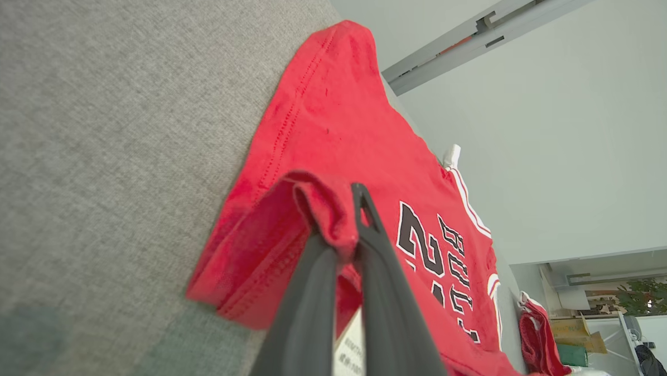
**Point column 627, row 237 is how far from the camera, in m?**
0.861 metres.

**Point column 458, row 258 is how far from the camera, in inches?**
11.9 inches from the camera.

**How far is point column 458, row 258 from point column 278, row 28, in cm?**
Around 28.6 centimetres.

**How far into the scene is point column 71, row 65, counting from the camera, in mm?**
Close to 94 millimetres.

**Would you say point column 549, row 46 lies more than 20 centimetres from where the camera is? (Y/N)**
Y

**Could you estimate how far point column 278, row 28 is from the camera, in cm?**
Depth: 18.5 centimetres.

